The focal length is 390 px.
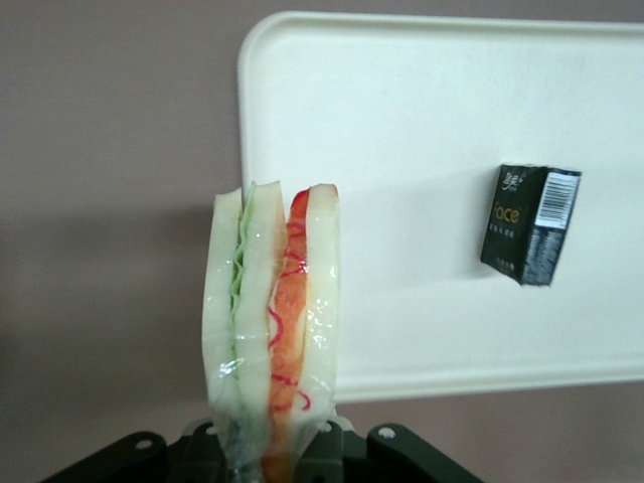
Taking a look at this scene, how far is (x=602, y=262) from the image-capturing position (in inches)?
12.00

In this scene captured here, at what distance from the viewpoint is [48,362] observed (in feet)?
0.902

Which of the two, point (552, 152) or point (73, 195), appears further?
point (552, 152)

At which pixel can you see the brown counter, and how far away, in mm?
(101, 151), 250 mm

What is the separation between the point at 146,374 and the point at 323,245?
22.8 centimetres

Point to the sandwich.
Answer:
(271, 333)

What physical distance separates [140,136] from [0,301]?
0.486ft

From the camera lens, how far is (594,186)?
11.44 inches

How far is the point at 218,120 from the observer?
10.00 inches

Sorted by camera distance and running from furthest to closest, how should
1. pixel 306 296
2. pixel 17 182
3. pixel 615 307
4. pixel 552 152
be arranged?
1. pixel 615 307
2. pixel 552 152
3. pixel 17 182
4. pixel 306 296

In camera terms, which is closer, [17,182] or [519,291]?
[17,182]

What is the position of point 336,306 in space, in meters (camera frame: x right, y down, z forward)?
(0.004, 0.018, 0.118)

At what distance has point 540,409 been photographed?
32.7 cm

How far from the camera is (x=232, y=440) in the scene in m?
0.106

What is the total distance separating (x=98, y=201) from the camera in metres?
0.256

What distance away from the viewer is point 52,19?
23.2 cm

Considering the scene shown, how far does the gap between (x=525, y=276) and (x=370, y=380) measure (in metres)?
0.139

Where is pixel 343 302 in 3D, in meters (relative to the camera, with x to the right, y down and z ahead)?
(0.014, 0.041, 0.287)

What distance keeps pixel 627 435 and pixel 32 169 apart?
0.509 m
